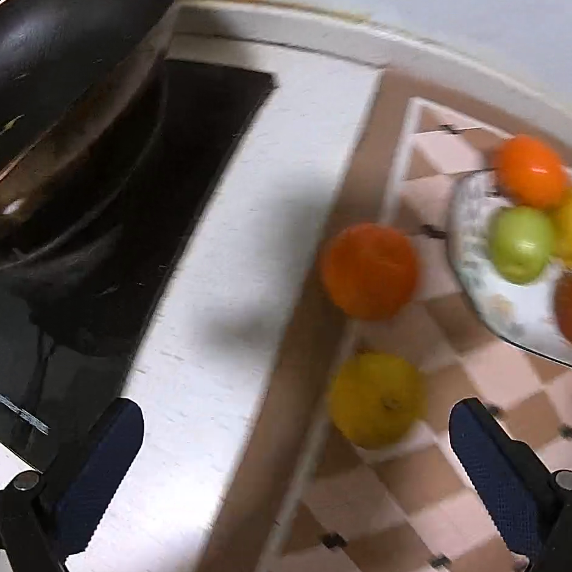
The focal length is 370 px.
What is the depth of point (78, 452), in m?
0.07
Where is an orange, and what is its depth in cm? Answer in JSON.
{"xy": [371, 266], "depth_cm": 21.1}
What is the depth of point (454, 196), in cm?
25.5
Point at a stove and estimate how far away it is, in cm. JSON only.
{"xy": [33, 357], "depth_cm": 23.4}
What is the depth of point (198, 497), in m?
0.21
